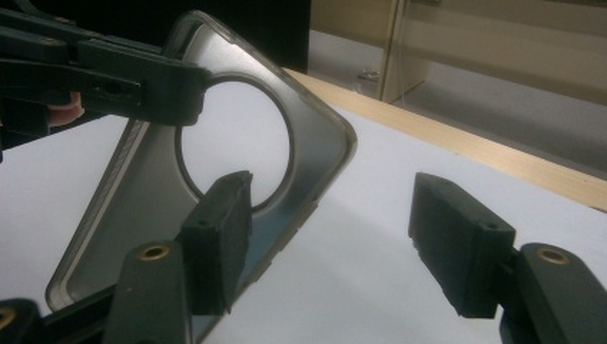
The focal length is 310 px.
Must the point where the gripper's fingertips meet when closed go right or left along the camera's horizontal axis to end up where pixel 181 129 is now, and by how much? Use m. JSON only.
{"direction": "left", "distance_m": 0.062}

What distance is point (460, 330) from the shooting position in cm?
20.8

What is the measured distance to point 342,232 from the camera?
10.77 inches

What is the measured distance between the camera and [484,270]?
70 mm

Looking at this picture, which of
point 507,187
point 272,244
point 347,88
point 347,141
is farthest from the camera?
point 347,88

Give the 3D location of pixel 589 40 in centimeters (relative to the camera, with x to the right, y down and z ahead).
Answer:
(106.3, -48.9, 115.4)

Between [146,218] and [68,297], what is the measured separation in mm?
75

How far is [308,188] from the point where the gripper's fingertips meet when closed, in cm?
1.2

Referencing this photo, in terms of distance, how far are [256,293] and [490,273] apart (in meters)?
0.189

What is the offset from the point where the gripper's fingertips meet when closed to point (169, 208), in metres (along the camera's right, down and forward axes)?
(-0.071, 0.010, 0.032)

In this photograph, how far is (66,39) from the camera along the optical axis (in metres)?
0.122

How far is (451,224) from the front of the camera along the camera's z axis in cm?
7.9

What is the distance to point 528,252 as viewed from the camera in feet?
0.207

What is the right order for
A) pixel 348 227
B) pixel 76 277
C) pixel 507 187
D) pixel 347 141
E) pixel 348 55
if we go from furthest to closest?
pixel 348 55, pixel 507 187, pixel 348 227, pixel 76 277, pixel 347 141

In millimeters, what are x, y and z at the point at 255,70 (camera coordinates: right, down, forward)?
(-18, -37, 115)

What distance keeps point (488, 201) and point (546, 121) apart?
191.2cm

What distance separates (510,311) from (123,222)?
16.0cm

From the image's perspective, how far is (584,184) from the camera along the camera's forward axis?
0.350 meters

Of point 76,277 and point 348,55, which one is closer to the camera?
point 76,277

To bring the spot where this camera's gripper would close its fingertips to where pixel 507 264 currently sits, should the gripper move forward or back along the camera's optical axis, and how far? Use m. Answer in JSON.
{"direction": "back", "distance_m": 0.044}

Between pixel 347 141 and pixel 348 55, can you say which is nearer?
pixel 347 141

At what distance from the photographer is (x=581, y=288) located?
5.4cm

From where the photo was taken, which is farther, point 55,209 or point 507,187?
point 507,187

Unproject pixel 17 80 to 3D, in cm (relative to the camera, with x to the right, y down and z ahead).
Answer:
(-8.5, -2.7, 9.2)

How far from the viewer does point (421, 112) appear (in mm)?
1799

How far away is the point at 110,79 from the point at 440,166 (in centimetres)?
32.4

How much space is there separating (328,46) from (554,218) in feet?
8.546
